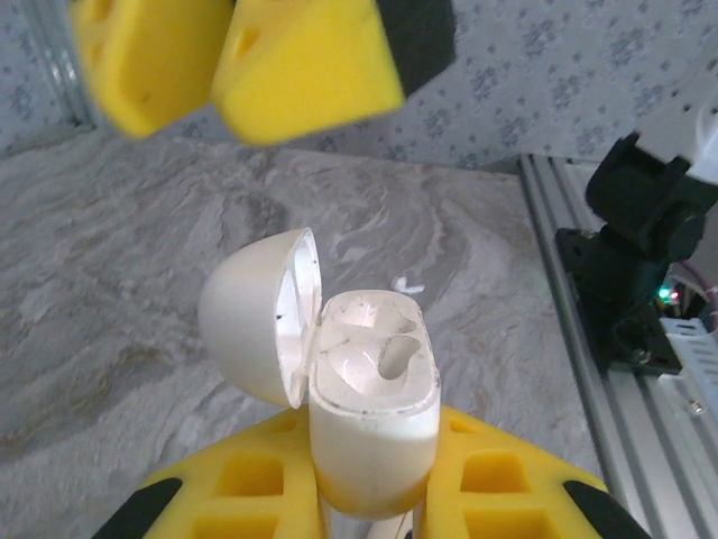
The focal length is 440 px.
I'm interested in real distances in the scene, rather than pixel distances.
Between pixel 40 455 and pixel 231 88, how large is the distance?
1.038ft

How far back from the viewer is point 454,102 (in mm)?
656

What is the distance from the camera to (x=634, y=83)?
0.61 meters

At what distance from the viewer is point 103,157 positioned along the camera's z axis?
1.968ft

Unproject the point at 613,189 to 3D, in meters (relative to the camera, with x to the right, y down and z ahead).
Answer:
(0.207, -0.067, 0.364)

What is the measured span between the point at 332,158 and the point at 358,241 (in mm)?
201

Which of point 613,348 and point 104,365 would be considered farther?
point 613,348

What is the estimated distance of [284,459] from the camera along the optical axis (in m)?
0.07

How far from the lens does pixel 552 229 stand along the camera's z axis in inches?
20.80

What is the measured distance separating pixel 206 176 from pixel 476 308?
0.38m

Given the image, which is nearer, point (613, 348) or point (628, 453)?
point (628, 453)

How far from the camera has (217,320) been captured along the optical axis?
6.4 cm

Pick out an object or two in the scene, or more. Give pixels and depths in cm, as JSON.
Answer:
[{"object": "charging case", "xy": [374, 405], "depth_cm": 6.0}, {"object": "lid", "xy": [259, 323], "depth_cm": 6.0}]

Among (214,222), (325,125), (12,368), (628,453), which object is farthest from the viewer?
(214,222)

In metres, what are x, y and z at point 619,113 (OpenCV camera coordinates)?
(0.372, -0.227, 0.635)

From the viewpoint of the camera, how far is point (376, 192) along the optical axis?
56.9 centimetres

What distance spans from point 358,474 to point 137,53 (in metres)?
0.11

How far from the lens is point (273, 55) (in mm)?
84
